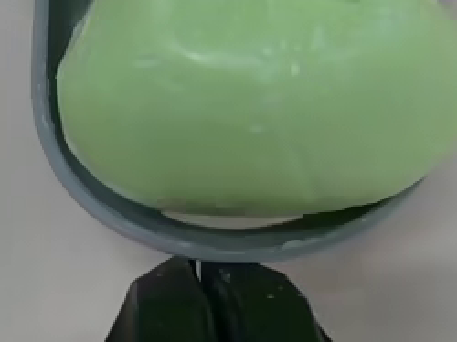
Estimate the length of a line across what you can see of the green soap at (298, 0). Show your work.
Physical size ≈ 3.8 cm
Edge pixels: (94, 0), (434, 0)
Size in the image = 434 − 94 = 340 px
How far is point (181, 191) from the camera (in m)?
0.076
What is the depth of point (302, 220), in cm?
8.3
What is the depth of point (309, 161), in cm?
7.3
